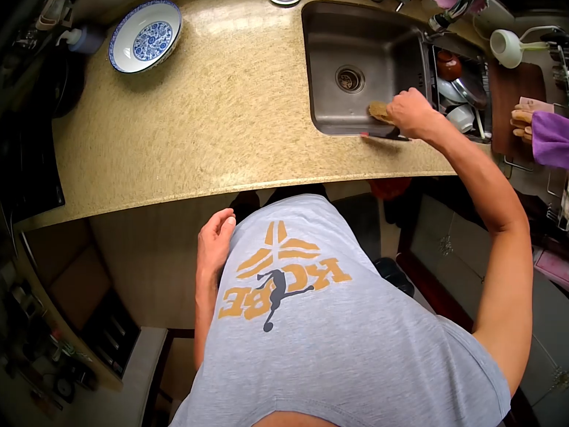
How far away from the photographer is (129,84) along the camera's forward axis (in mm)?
410

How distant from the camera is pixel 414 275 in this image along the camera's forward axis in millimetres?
1386

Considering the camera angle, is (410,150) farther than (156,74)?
Yes

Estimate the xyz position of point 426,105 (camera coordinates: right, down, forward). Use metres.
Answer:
(0.233, -0.180, 0.290)

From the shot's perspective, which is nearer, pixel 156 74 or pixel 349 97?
pixel 156 74

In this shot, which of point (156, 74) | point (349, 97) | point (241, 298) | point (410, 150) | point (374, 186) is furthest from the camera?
point (374, 186)

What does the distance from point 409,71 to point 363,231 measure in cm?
110.9

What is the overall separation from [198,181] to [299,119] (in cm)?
28.7

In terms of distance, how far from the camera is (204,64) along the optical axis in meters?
0.425

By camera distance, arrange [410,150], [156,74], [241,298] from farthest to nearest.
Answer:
1. [410,150]
2. [156,74]
3. [241,298]

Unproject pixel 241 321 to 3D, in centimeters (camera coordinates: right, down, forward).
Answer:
(-5.5, 13.4, 25.8)

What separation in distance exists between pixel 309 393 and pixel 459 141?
0.373 m

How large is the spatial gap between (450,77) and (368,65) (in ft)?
1.007

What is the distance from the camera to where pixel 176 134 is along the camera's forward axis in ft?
1.587

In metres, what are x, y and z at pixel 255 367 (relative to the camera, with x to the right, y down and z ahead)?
(-0.029, 0.152, 0.186)

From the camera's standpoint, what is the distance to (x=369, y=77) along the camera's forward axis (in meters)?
0.676

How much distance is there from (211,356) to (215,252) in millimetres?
213

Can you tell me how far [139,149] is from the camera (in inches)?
19.11

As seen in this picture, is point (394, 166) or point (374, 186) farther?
point (374, 186)

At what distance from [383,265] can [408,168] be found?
42.65 inches

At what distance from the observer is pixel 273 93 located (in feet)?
1.542

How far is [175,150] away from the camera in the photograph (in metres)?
0.501

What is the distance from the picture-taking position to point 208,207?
4.253 feet
